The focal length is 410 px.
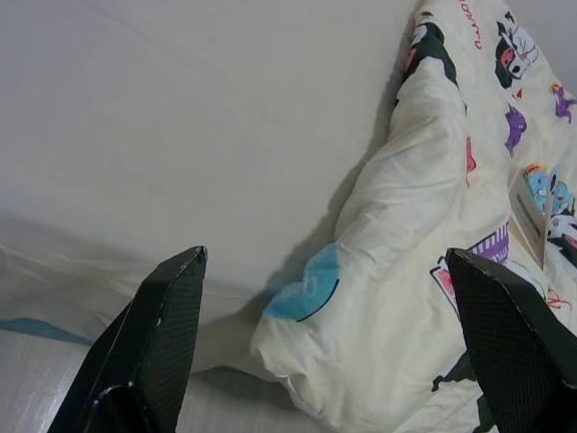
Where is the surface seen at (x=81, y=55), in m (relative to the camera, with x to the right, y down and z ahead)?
(-0.172, -0.134, 0.322)

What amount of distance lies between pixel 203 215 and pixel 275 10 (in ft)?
0.945

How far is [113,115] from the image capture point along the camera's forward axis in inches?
12.62

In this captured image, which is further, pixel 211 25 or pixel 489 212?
pixel 489 212

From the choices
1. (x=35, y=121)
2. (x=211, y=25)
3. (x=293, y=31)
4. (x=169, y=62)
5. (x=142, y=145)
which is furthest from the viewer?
(x=293, y=31)

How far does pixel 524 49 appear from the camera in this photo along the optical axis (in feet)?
2.854

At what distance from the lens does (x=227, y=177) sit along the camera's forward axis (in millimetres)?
359

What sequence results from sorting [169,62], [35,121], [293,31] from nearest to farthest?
[35,121] < [169,62] < [293,31]

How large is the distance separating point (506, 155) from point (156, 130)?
0.594m

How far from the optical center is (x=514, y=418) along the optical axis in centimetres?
7.7

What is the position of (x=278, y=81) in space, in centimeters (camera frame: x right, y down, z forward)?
(-0.9, -15.1, 43.0)

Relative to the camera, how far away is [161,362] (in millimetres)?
77

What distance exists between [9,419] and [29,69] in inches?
21.02

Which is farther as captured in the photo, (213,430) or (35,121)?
(213,430)

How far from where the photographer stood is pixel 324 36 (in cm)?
50.1

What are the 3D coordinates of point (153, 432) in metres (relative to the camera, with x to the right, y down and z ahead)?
(-0.025, 0.040, 0.074)

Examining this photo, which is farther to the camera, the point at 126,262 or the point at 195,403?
the point at 195,403

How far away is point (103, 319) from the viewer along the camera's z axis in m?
0.428

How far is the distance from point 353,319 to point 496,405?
24.0cm

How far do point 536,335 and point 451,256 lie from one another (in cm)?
4.4

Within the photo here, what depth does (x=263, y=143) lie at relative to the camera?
39.2cm

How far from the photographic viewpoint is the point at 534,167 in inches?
30.75

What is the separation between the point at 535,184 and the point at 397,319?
563mm
